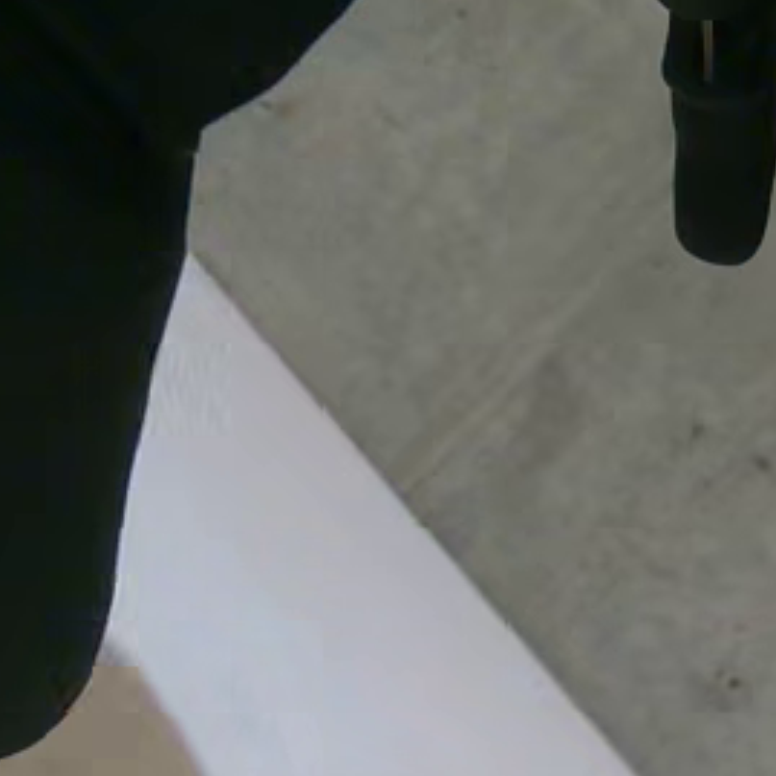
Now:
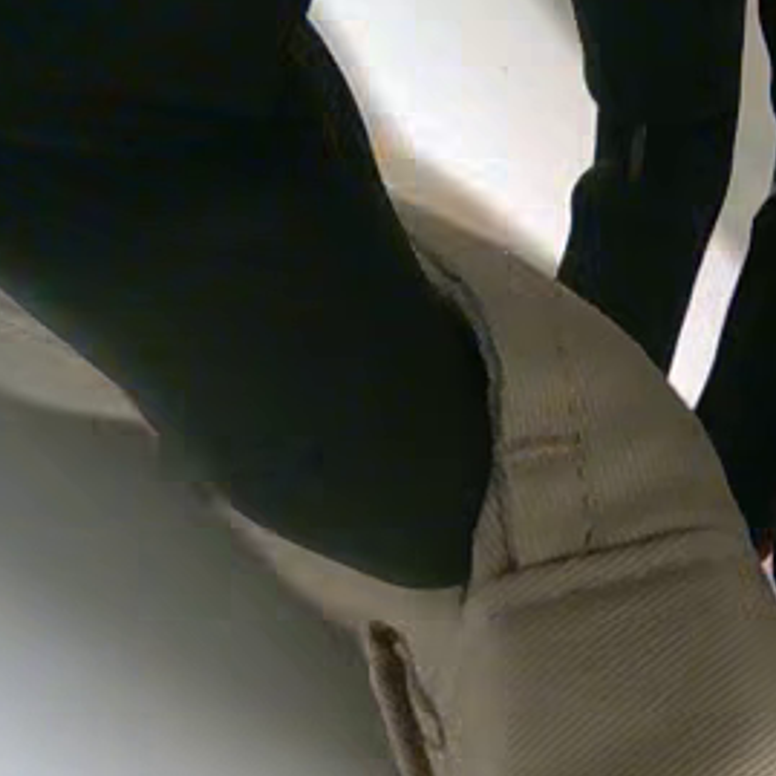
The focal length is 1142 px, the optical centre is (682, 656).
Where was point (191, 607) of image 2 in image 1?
out of view
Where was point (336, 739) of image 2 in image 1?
out of view
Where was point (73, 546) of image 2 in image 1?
out of view
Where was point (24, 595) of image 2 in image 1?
out of view
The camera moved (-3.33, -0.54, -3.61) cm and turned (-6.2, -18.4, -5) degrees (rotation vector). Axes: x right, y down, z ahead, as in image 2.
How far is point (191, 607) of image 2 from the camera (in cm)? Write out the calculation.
In image 1: out of view, so can't triangulate
Depth ~ 28.9 cm
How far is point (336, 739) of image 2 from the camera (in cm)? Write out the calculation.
In image 1: out of view, so can't triangulate
Depth ~ 29.5 cm
